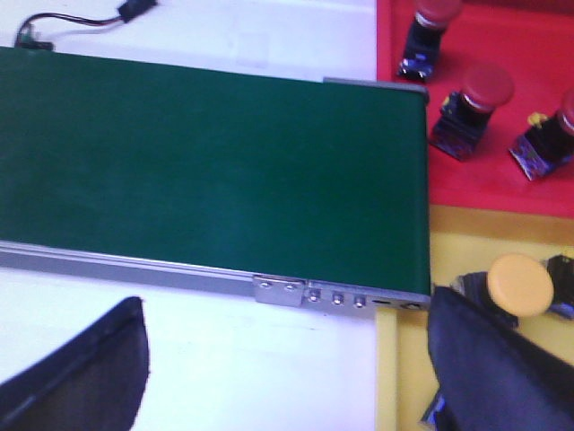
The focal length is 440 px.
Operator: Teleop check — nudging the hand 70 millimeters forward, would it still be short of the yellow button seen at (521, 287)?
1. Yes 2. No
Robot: 1
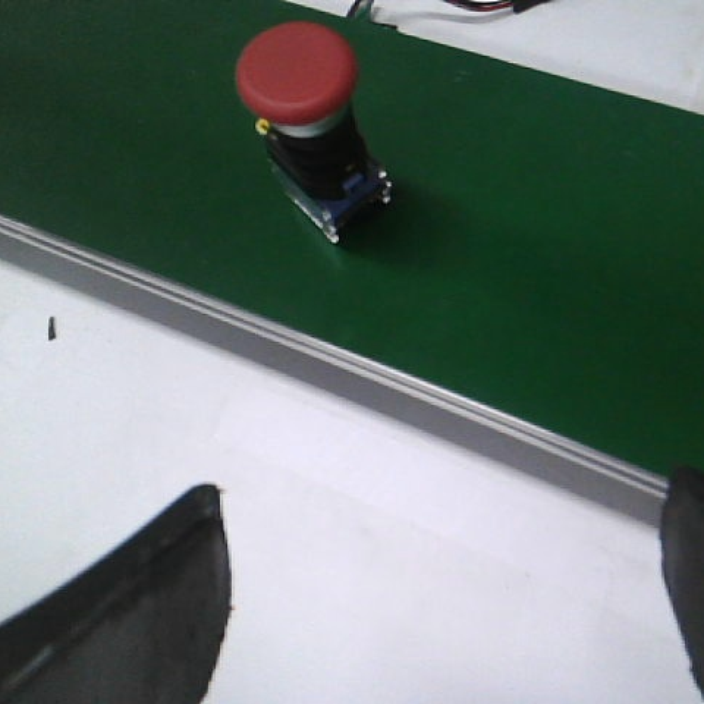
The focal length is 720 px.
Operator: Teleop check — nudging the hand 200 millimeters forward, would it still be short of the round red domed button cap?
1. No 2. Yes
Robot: 1
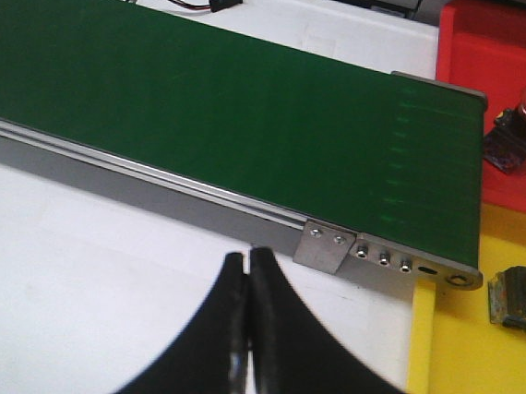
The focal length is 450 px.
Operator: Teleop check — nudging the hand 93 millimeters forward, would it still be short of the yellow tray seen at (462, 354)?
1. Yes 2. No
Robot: 1
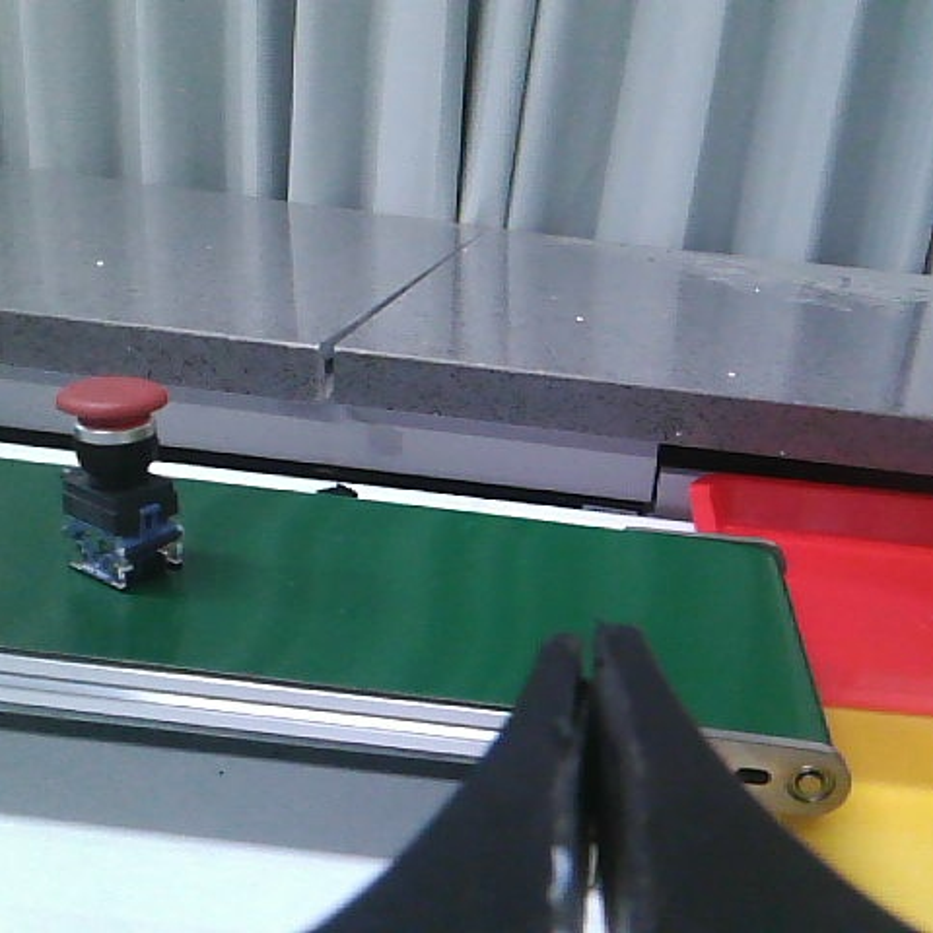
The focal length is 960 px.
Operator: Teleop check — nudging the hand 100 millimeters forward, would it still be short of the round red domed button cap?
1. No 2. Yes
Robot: 2
